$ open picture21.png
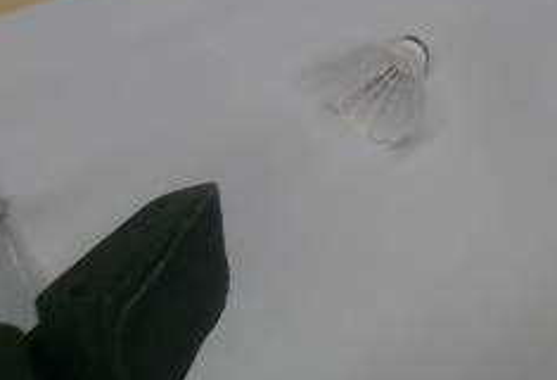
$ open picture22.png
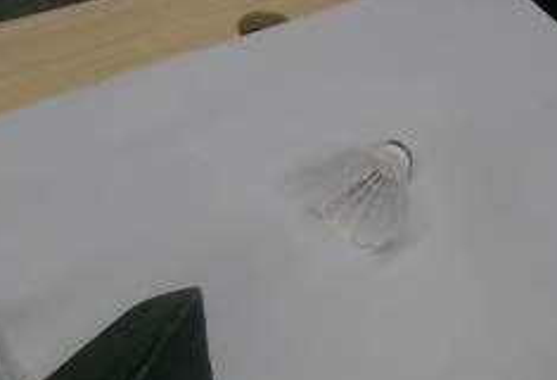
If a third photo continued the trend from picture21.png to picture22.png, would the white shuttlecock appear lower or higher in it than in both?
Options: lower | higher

lower

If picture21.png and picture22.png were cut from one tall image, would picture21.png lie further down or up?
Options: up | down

down

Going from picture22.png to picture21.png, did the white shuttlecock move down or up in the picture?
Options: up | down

up

